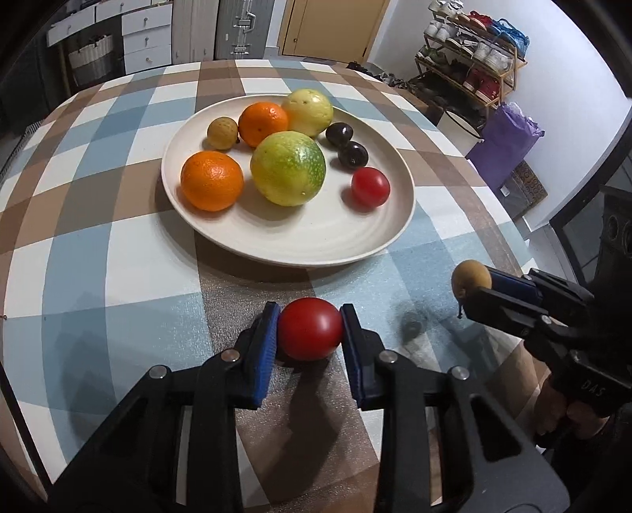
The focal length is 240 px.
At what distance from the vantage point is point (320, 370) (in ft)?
0.392

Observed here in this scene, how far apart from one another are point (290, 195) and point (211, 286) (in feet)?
0.230

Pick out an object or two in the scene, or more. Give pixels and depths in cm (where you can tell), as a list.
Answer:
- red tomato (370,186): 16.8 cm
- purple bag (506,146): 86.6 cm
- shoe rack (470,51)
- small brown fruit (222,133): 16.9 cm
- white plate (299,245): 15.5 cm

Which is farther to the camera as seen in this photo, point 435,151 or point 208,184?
point 435,151

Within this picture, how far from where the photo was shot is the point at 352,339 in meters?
0.095

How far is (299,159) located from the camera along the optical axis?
13.1 centimetres

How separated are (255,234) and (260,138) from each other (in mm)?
84

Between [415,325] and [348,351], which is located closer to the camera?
[348,351]

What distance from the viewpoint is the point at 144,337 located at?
0.104m

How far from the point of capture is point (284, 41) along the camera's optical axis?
62.39 inches

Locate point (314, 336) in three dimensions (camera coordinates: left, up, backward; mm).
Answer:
(-2, -41, -105)

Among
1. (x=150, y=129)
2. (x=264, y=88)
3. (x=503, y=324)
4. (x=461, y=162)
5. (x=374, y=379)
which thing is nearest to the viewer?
(x=374, y=379)

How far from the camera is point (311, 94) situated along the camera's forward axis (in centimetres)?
18.4

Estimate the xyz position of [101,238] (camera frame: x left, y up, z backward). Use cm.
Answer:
(14.6, 0.6, -12.4)

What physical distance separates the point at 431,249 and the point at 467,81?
147.8 cm

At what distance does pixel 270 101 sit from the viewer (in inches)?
8.49

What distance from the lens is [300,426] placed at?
100 mm

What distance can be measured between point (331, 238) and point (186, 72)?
0.375 meters
